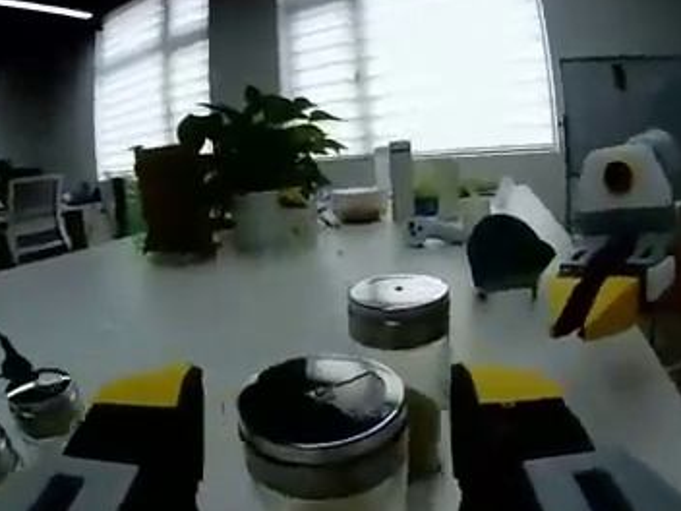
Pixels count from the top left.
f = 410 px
Distance of pixel column 380, row 78 from the lens? Round it.
234 centimeters
Depth-wise, pixel column 256, row 169 or pixel column 211, row 289: which comes first?
pixel column 211, row 289
Between pixel column 571, row 126 and pixel column 161, row 202, which is nearer the lens?
pixel column 161, row 202
